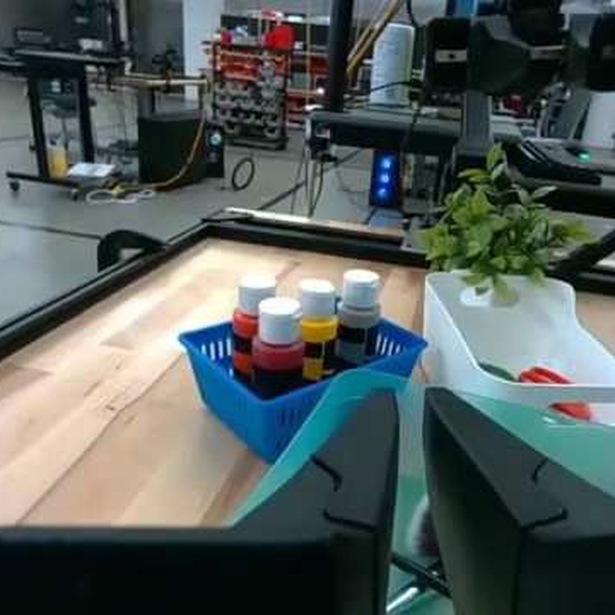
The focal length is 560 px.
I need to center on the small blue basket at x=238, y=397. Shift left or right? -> left
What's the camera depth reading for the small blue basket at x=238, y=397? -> 35.3 centimeters
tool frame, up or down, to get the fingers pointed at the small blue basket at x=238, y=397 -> down
